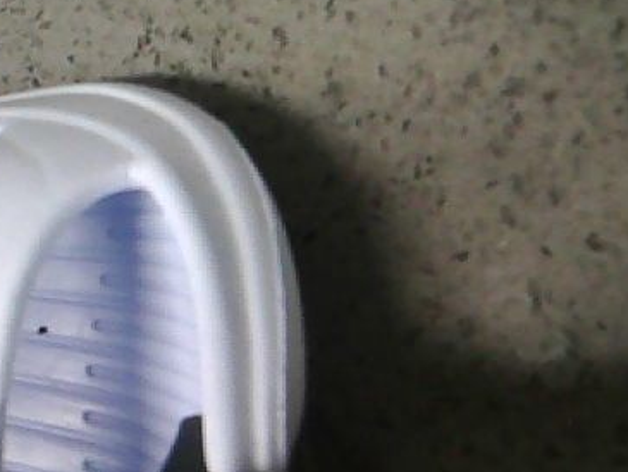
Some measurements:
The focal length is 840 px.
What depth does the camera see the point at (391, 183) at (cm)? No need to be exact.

13cm

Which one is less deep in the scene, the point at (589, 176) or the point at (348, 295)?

the point at (589, 176)

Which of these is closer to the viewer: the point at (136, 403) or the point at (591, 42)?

the point at (591, 42)

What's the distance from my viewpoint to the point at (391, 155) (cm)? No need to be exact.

13cm

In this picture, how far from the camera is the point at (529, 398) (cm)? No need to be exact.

12cm

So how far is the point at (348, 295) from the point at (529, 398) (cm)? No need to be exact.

3cm

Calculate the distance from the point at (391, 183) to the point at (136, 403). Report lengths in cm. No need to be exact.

6cm

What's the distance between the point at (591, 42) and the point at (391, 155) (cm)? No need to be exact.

3cm

